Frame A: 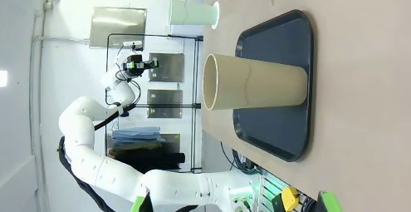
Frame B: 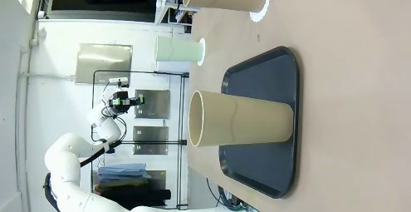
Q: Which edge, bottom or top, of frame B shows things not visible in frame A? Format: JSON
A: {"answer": "top"}
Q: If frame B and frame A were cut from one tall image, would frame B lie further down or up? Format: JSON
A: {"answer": "up"}
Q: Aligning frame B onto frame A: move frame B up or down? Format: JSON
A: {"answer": "up"}
